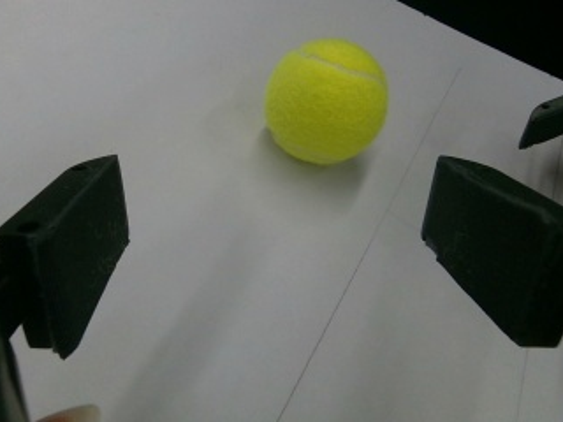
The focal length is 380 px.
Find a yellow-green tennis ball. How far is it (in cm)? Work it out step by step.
Pixel: (328, 92)
Edge pixels: (327, 39), (327, 164)
Size in the image = 164 - 39 = 125 px
Physical size ≈ 6.3 cm
Distance = focal length · physical size / size in the image = 380 · 6.3 / 125 = 19.2 cm
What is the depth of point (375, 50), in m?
0.318
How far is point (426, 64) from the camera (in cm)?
32.0
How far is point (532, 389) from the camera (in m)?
0.179
